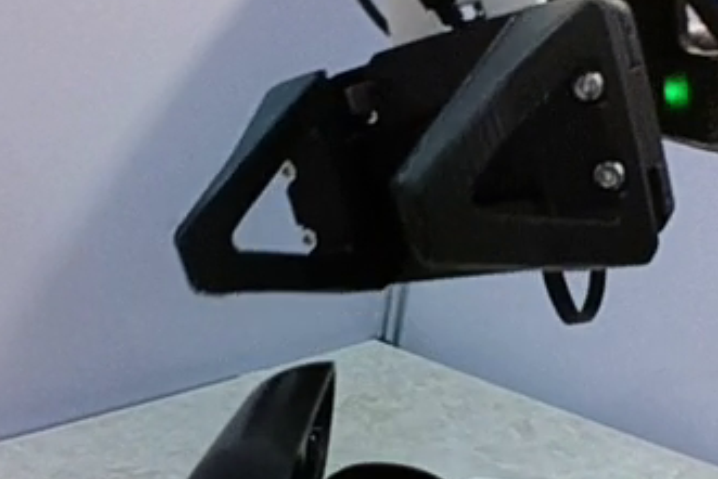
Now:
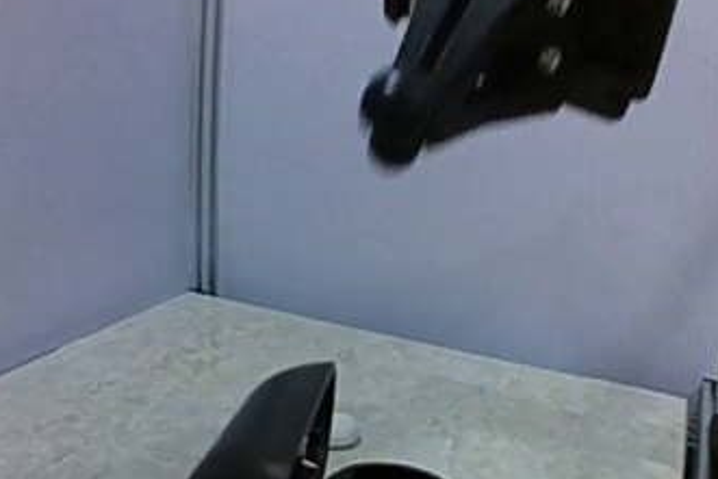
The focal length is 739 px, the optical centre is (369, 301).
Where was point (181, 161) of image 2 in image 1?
hidden
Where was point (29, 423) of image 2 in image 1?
[204, 444]
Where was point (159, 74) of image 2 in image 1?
hidden
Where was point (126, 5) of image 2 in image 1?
[347, 52]
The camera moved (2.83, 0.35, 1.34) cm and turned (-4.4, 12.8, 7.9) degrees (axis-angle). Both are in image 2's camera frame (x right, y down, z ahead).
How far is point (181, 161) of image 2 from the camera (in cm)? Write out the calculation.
Same point in image 1: hidden, so can't triangulate
Estimated depth ≈ 103.2 cm
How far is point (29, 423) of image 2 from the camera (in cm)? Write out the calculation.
Same point in image 1: (204, 444)
Lens distortion: too large to triangulate
Estimated depth ≈ 66.1 cm
